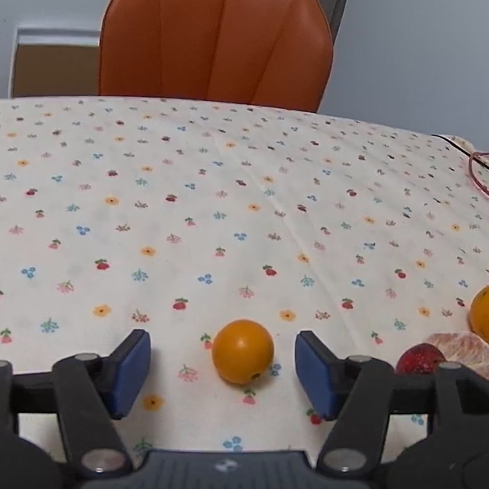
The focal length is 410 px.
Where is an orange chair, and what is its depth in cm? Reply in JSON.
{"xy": [217, 32], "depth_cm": 82.8}
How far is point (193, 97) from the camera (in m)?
0.89
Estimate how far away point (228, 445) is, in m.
0.14
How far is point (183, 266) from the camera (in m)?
0.22
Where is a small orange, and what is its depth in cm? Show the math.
Location: (243, 351)
Endpoints: (219, 375), (265, 329)
Size in the image = sqrt((265 - 219)^2 + (375 - 329)^2) = 65 px
True size: about 2.7 cm
Depth = focal length * true size / size in the image = 410 * 2.7 / 65 = 17.0 cm
